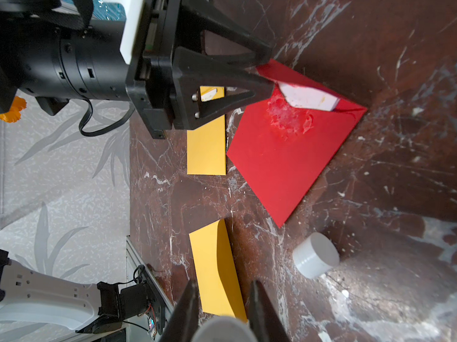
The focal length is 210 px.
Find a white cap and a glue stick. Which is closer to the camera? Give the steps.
White cap: pixel (315, 255), depth ≈ 14.0 cm
Glue stick: pixel (222, 335), depth ≈ 6.3 cm
Depths: 6.3 < 14.0
Closer: glue stick
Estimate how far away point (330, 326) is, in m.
0.157
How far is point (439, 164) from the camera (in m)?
0.109
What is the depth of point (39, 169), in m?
0.637
